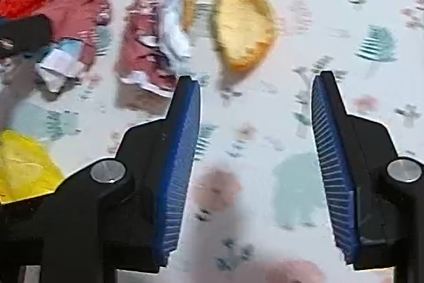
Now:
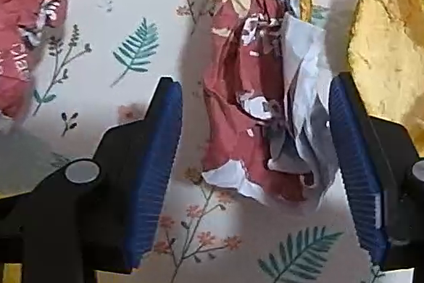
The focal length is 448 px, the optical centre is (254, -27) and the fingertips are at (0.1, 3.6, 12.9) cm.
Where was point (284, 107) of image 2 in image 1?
[164, 38]
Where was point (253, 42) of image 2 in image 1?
[151, 13]
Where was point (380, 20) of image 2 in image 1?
[235, 3]
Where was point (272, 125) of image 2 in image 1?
[158, 50]
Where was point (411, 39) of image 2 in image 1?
[255, 12]
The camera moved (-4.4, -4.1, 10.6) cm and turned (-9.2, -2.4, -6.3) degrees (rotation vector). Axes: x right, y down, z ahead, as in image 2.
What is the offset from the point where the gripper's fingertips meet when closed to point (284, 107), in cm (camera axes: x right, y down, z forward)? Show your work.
Match in image 1: (164, 38)
Lens distortion: small
With the camera's turn undone = (164, 38) rotated by (9.2, 2.4, 6.3) degrees = (182, -44)
Parallax in y = -44 − 107 = -151 px
Pixels from centre = -44 − (-27) = -17 px
Depth = (focal length × move down − pixels from centre × move ahead) ÷ parallax = (448 × (-4.1) − (-17) × 10.6) ÷ (-151) = (-1836.8 − (-180.2)) ÷ (-151) = -1656.6 ÷ (-151) = 11.0 cm
Right of the camera = (x − centre x) × depth ÷ focal length = (284 − 254) × 11.0 ÷ 448 = 0.7 cm
Down from the camera = (y − centre y) × depth ÷ focal length = (107 − (-27)) × 11.0 ÷ 448 = 3.3 cm
Offset = (right, down, depth) − fingertips = (0.7, 3.3, 11.0) − (0.1, 3.6, 12.9) = (0.6, -0.3, -1.9) cm
Between the fingers? yes
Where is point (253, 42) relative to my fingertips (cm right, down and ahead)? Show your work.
Match in image 1: (151, 13)
Lens distortion: small
With the camera's turn undone = (151, 13) rotated by (9.2, 2.4, 6.3) degrees = (171, -69)
Parallax in y = -69 − 42 = -111 px
Pixels from centre = -69 − (-27) = -42 px
Depth = (focal length × move down − pixels from centre × move ahead) ÷ parallax = (448 × (-4.1) − (-42) × 10.6) ÷ (-111) = (-1836.8 − (-445.2)) ÷ (-111) = -1391.6 ÷ (-111) = 12.5 cm
Right of the camera = (x − centre x) × depth ÷ focal length = (253 − 254) × 12.5 ÷ 448 = 0.0 cm
Down from the camera = (y − centre y) × depth ÷ focal length = (42 − (-27)) × 12.5 ÷ 448 = 1.9 cm
Offset = (right, down, depth) − fingertips = (0.0, 1.9, 12.5) − (0.1, 3.6, 12.9) = (-0.1, -1.7, -0.4) cm
Between the fingers? maybe
